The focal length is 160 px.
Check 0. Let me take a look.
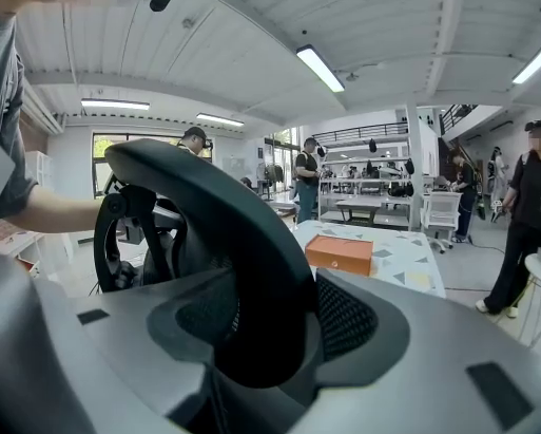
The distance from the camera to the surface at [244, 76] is 2.07 m.
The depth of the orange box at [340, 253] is 0.54 m.
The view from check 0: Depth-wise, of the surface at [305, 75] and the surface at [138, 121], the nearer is the surface at [305, 75].
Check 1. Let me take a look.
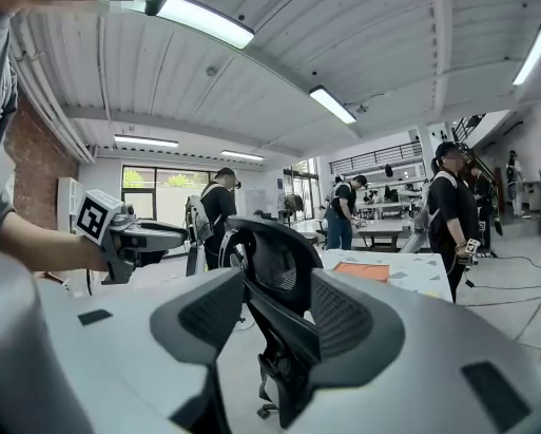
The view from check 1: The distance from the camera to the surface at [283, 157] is 4.79 m.
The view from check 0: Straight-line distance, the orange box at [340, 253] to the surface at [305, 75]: 2.97 m.
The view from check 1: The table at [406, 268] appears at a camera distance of 0.68 m.
